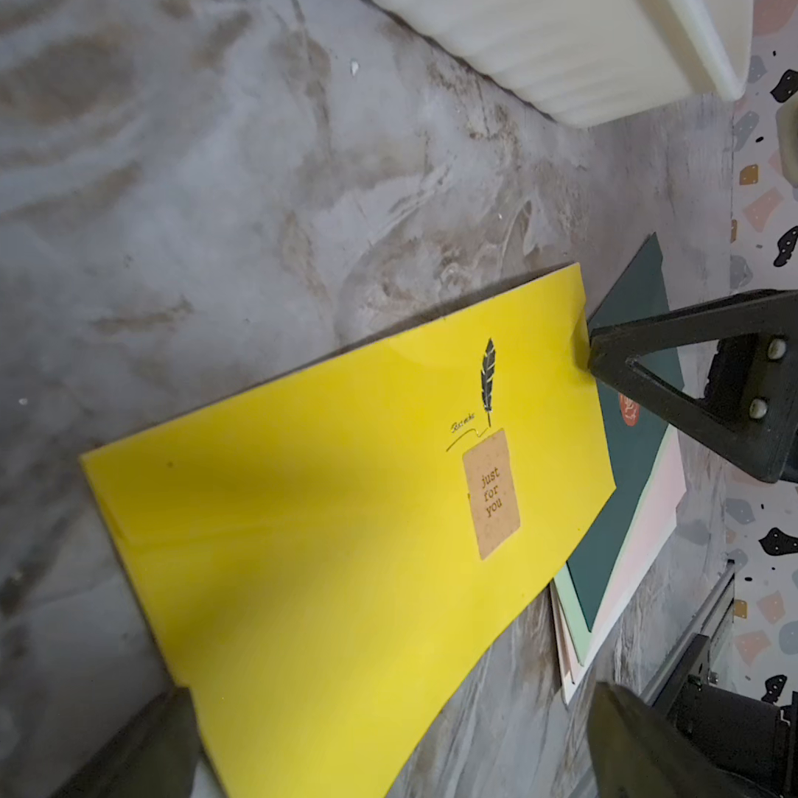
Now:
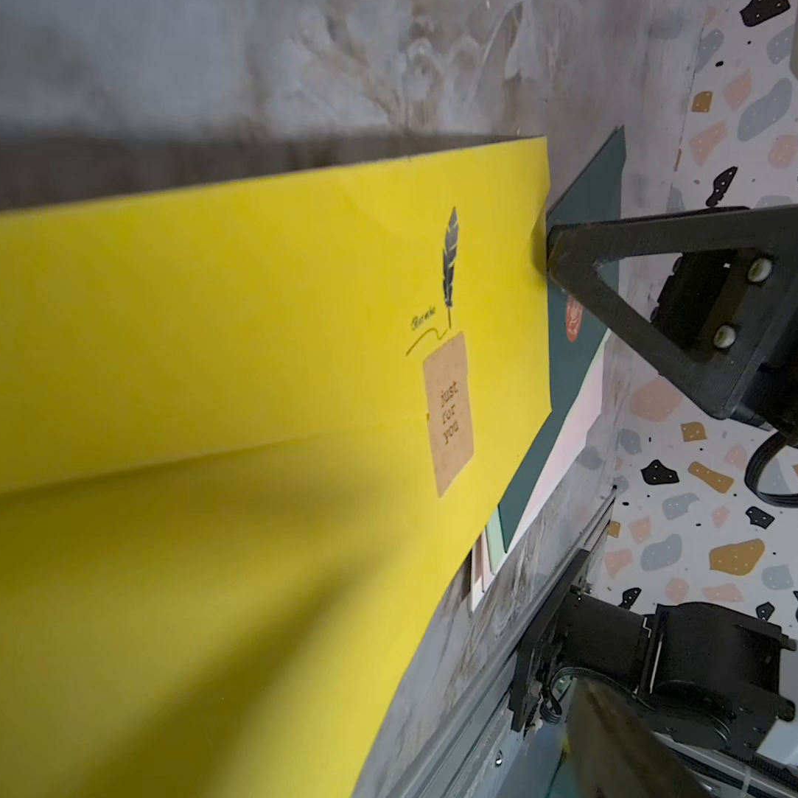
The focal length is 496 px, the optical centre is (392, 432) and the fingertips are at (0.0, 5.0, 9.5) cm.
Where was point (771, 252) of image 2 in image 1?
[783, 333]
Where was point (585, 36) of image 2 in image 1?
[596, 191]
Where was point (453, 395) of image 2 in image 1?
[495, 478]
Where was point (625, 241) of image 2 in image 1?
[653, 338]
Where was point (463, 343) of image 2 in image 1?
[504, 437]
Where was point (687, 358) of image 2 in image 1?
[727, 430]
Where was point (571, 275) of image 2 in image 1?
[608, 371]
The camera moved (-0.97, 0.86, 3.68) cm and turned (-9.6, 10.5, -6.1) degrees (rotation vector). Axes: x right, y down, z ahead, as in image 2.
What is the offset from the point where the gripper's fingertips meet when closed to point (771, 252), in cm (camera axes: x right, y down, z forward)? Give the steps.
In image 1: (783, 333)
Lens distortion: small
Without the rotation = (783, 333) rotated by (9.6, -10.5, 6.1) degrees = (676, 295)
Shift in x = 676 - 771 = -95 px
Pixels from centre = 676 - 392 = 284 px
Depth = (focal length * move right - pixels from centre * move ahead) / shift = (496 * (-0.97) - 284 * 3.68) / (-95) = (-481.12 - 1045.12) / (-95) = -1526.24 / (-95) = 16.1 cm
Right of the camera ≈ 12.3 cm
Down from the camera ≈ -5.5 cm
From the fingertips = (right, down, depth) - fingertips = (12.3, -5.5, 16.1) - (0.0, 5.0, 9.5) = (12.3, -10.5, 6.6) cm
Would the fingertips close on that exact spot? no
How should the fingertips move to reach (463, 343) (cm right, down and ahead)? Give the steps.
In image 1: (504, 437)
Lens distortion: small, but non-square pixels can throw off triangulation
Depth ≈ 14.8 cm
Right of the camera ≈ 2.1 cm
Down from the camera ≈ -2.5 cm
From the fingertips = (right, down, depth) - fingertips = (2.1, -2.5, 14.8) - (0.0, 5.0, 9.5) = (2.1, -7.5, 5.3) cm
Would the fingertips close on that exact spot? no
